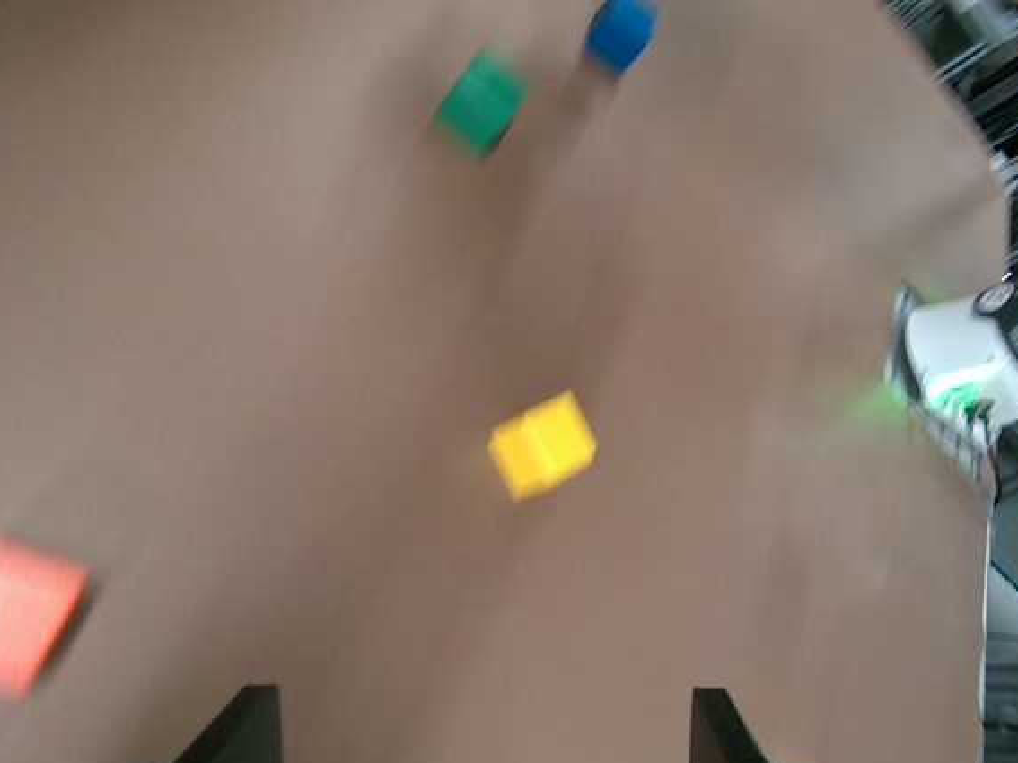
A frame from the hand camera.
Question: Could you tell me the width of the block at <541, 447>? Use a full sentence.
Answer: To grasp the block at <541, 447>, the gripper must open about 7.7 centimetres.

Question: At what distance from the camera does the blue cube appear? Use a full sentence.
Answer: The depth of the blue cube is 68.2 centimetres.

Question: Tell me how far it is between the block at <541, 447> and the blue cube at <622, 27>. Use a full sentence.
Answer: The straight-line distance between the block at <541, 447> and the blue cube at <622, 27> is 46.0 centimetres.

